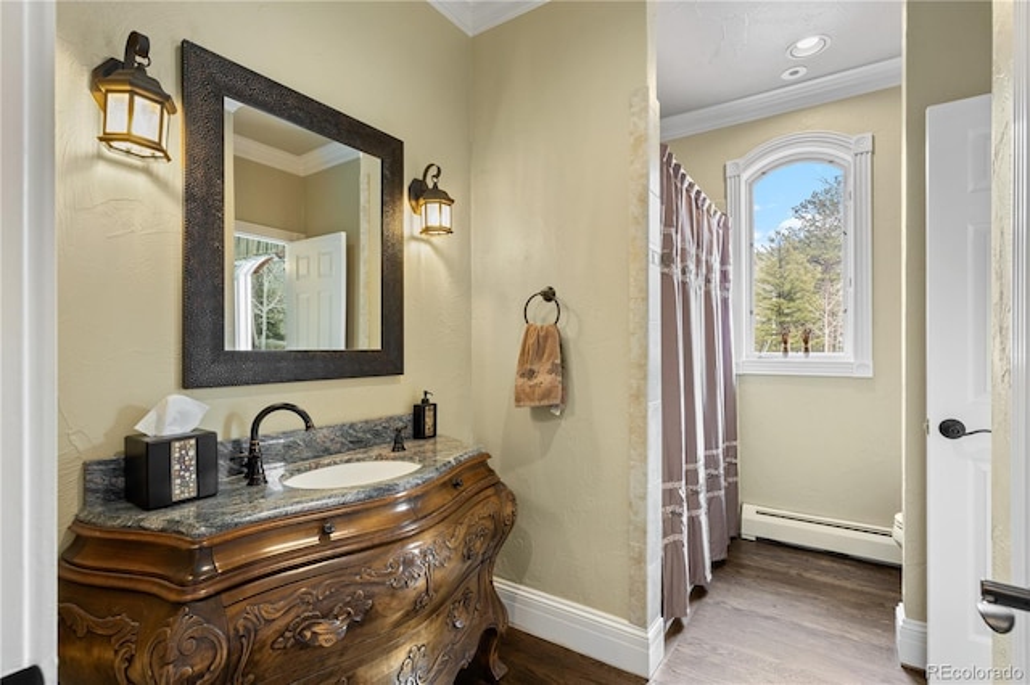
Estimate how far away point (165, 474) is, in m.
1.165
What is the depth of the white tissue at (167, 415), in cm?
120.5
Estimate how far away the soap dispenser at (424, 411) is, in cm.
197.6
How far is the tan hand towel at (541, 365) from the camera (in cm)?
198.3
